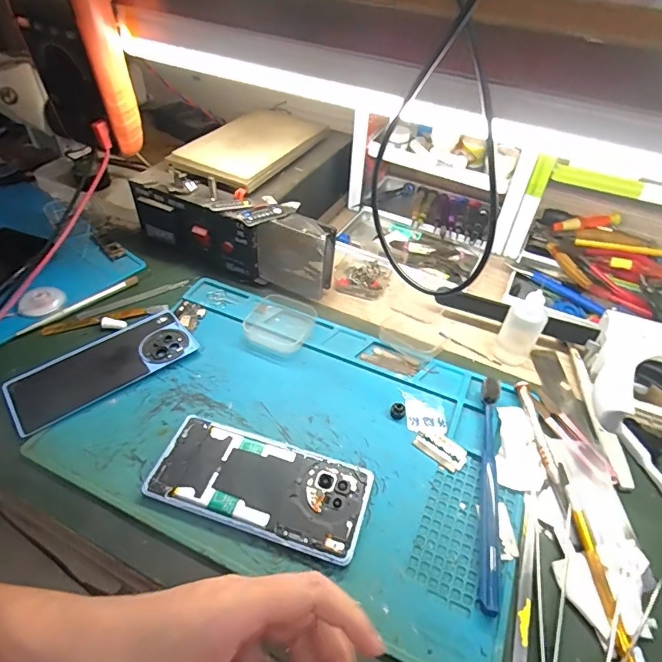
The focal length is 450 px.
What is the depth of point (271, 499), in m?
0.341
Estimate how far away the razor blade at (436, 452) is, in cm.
38.0
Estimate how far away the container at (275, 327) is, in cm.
46.8
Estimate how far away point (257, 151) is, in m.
0.546
